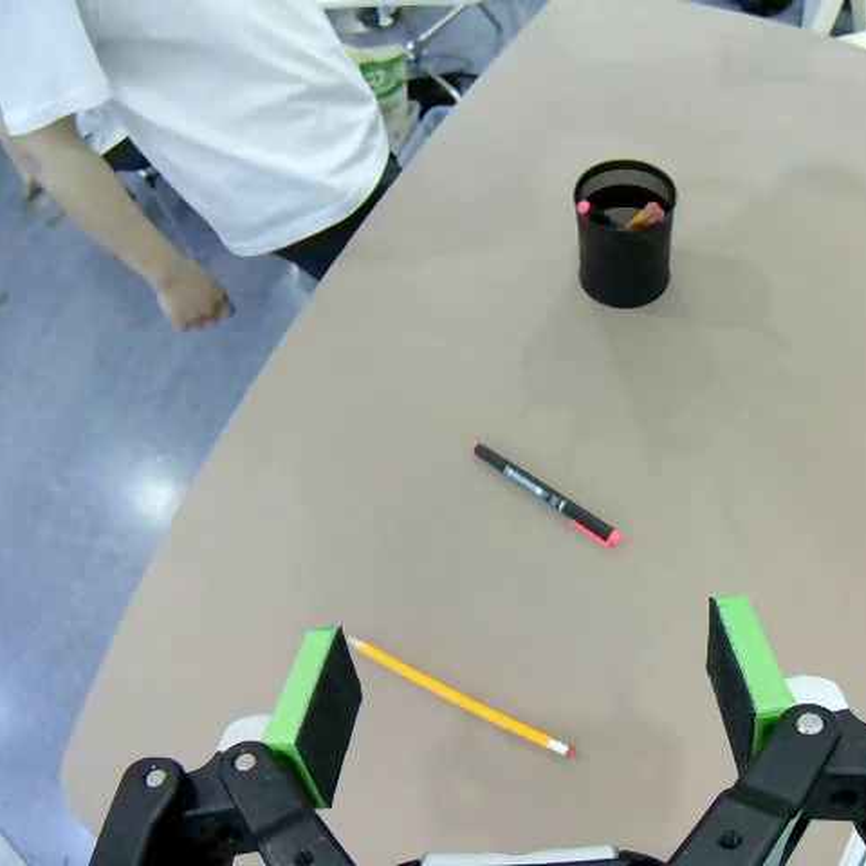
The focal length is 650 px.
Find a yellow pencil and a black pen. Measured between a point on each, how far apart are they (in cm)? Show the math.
Yellow pencil: pixel (556, 744), depth ≈ 41.3 cm
Black pen: pixel (596, 527), depth ≈ 47.5 cm
Offset across the image ≈ 14.6 cm
Depth offset = 47.5 - 41.3 = 6.2 cm
Total distance = √(offset across the image² + depth offset²) = √(14.6² + 6.2²) = 15.9 cm
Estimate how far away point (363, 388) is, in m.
0.561
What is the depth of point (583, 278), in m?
0.563
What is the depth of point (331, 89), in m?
0.688
